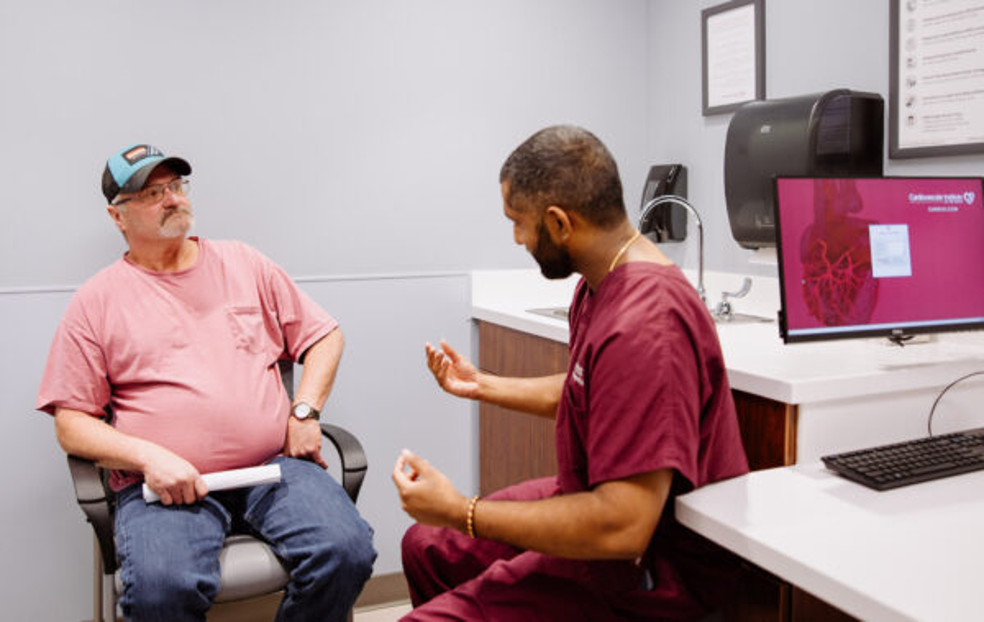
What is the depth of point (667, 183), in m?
2.863
